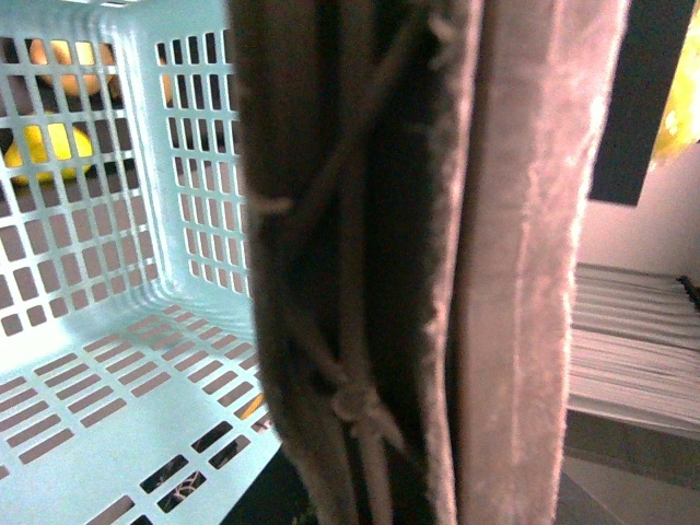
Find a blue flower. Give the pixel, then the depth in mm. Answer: No blue flower in view, so I can't say.
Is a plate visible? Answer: No.
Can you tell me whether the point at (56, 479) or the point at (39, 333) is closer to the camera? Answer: Of the two, the point at (56, 479) and the point at (39, 333), the one nearest the camera is the point at (56, 479).
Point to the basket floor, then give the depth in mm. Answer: (98, 383), 280 mm
